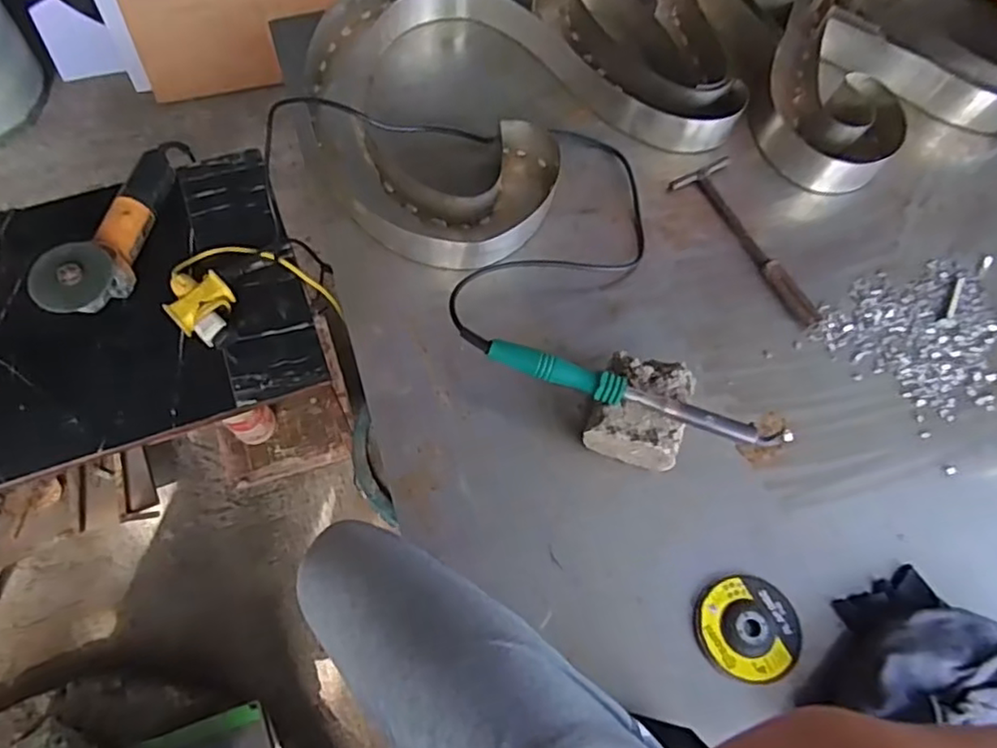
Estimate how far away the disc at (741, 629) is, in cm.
58.6
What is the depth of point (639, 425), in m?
0.60
